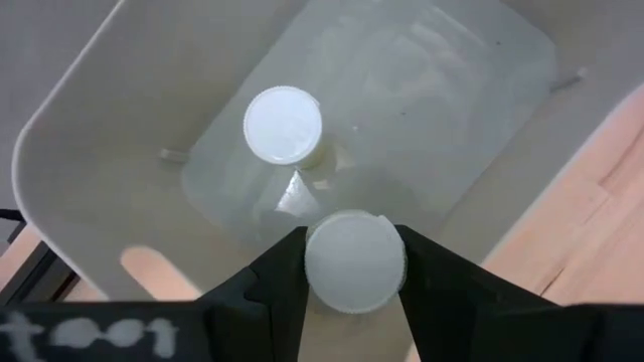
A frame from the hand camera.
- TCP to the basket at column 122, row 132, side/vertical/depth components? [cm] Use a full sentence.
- Along the gripper's own axes, the basket at column 122, row 132 is offset from the fingertips by 8.7 centimeters left, 3.2 centimeters up and 2.5 centimeters forward.
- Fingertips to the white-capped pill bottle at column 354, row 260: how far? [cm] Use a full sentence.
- The distance from the fingertips to the white-capped pill bottle at column 354, row 260 is 2.4 centimeters.
